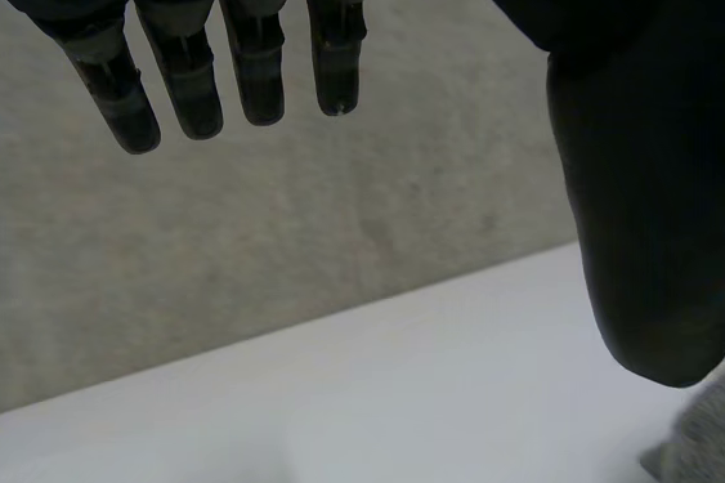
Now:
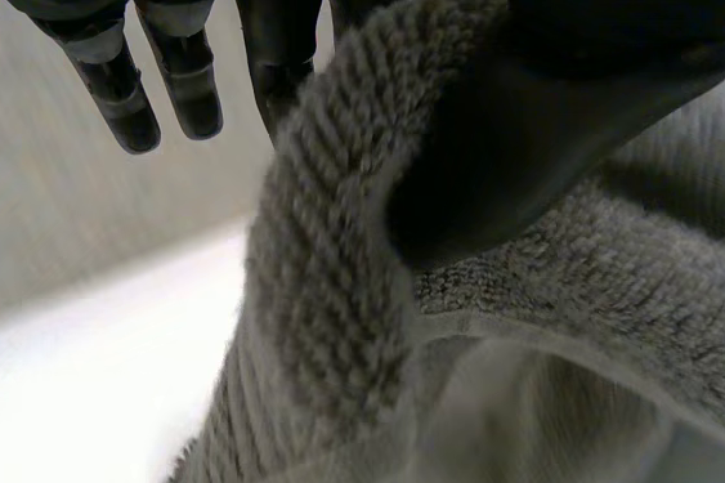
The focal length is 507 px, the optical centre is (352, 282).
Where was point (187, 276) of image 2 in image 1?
[235, 371]
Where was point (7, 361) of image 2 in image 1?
[57, 437]
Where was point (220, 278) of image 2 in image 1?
[265, 381]
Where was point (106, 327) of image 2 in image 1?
[151, 418]
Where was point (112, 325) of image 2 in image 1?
[157, 416]
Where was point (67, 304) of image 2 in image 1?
[122, 380]
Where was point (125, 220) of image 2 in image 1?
[186, 307]
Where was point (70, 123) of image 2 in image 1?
[151, 217]
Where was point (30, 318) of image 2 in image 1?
[86, 390]
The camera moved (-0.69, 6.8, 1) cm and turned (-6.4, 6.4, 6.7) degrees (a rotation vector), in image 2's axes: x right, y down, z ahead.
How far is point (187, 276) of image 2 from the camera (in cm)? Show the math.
Same point in image 1: (235, 371)
Lens distortion: small
Without the rotation = (235, 371) rotated by (6.4, -6.4, -6.7) degrees = (184, 332)
Shift in y = 332 - 276 = 56 px
Pixels from centre = 332 - 282 = 50 px
Depth = (focal length * move down - pixels from centre * move ahead) / shift = (507 * 6.8 - 50 * 1) / 56 = (3447.6 - 50) / 56 = 3397.6 / 56 = 60.7 cm
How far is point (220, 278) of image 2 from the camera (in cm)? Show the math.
Same point in image 1: (265, 381)
Lens distortion: small
Without the rotation = (265, 381) rotated by (6.4, -6.4, -6.7) degrees = (216, 338)
Shift in y = 338 - 278 = 60 px
Pixels from centre = 338 - 282 = 56 px
Depth = (focal length * move down - pixels from centre * move ahead) / shift = (507 * 6.8 - 56 * 1) / 60 = (3447.6 - 56) / 60 = 3391.6 / 60 = 56.5 cm
